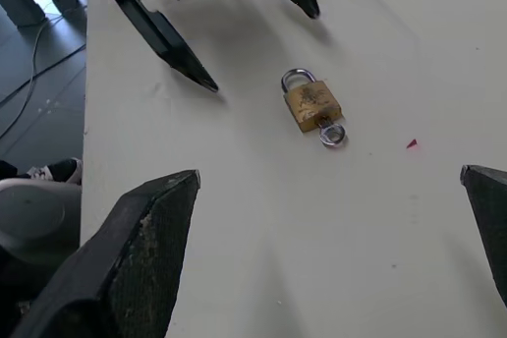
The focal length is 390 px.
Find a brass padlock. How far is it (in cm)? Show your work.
Location: (314, 108)
Edges: (295, 117), (333, 97)
Span in the image = √((333 - 295)² + (117 - 97)²) = 43 px
Actual span ≈ 2.3 cm
Distance = focal length × actual span / span in the image = 390 × 2.3 / 43 = 20.9 cm
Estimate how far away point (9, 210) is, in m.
0.31
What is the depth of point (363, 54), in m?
0.23
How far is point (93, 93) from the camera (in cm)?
23.6
